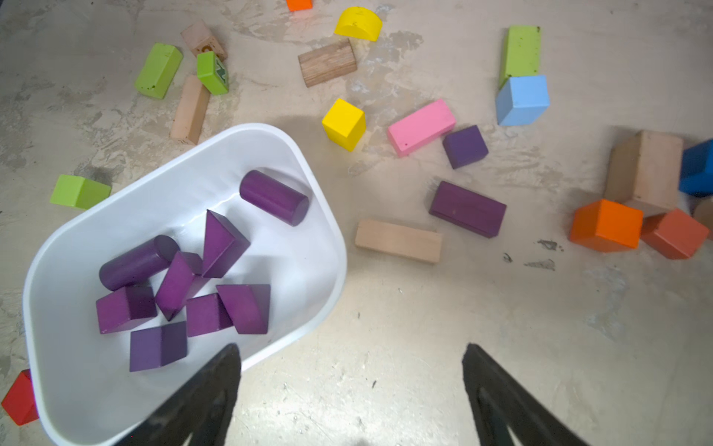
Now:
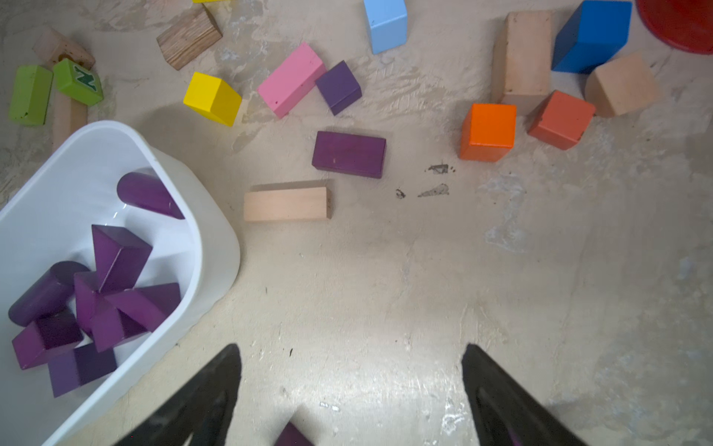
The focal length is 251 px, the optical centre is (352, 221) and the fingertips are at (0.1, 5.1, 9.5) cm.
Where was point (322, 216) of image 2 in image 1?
[433, 260]
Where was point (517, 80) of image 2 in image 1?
[646, 189]
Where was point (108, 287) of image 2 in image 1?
[207, 274]
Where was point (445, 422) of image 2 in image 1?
out of view
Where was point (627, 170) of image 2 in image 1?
out of view
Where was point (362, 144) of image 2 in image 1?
[483, 204]
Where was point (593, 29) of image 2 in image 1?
out of view
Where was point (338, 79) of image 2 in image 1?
[470, 140]
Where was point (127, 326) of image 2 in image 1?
[221, 317]
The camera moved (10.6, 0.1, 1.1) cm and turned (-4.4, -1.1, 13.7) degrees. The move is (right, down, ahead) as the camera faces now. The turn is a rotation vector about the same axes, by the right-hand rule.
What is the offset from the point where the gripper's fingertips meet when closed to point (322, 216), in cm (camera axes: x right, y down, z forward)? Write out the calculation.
In image 1: (433, 260)
Lens distortion: small
With the camera's turn undone = (433, 260) rotated by (4.4, 1.1, -13.7) degrees = (442, 220)
Parallax in x = 442 − 322 = 120 px
Pixels from centre = 442 − 352 = 90 px
Depth = (focal length × move right − pixels from centre × move ahead) ÷ parallax = (251 × 10.6 − 90 × 1.1) ÷ 120 = (2660.6 − 99) ÷ 120 = 2561.6 ÷ 120 = 21.3 cm
Right of the camera = (x − centre x) × depth ÷ focal length = (322 − 352) × 21.3 ÷ 251 = -2.5 cm
Down from the camera = (y − centre y) × depth ÷ focal length = (216 − 221) × 21.3 ÷ 251 = -0.4 cm
Offset = (right, down, depth) − fingertips = (-2.5, -0.4, 21.3) − (0.1, 5.1, 9.5) = (-2.6, -5.5, 11.8) cm
Between the fingers? no
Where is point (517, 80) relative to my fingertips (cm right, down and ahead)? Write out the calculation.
In image 1: (646, 189)
Lens distortion: small
With the camera's turn undone = (646, 189) rotated by (4.4, 1.1, -13.7) degrees = (646, 95)
Parallax in x = 646 − 517 = 129 px
Pixels from centre = 646 − 352 = 294 px
Depth = (focal length × move right − pixels from centre × move ahead) ÷ parallax = (251 × 10.6 − 294 × 1.1) ÷ 129 = (2660.6 − 323.4) ÷ 129 = 2337.2 ÷ 129 = 18.1 cm
Right of the camera ≈ 11.9 cm
Down from the camera ≈ -9.5 cm
Offset = (right, down, depth) − fingertips = (11.9, -9.5, 18.1) − (0.1, 5.1, 9.5) = (11.8, -14.6, 8.6) cm
Between the fingers? no
